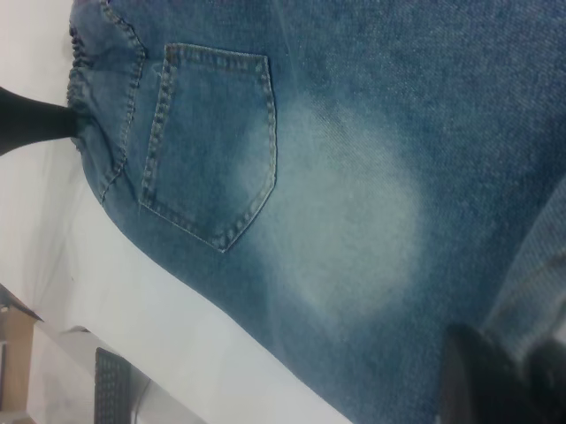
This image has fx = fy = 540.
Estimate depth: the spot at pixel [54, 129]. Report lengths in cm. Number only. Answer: 43.1
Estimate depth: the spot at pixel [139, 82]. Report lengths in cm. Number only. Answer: 38.7
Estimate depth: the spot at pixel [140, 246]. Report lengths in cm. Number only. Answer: 38.6
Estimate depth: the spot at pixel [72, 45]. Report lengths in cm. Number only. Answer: 49.2
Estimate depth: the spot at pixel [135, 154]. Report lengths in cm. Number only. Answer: 39.0
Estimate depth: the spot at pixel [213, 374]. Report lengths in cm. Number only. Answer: 34.7
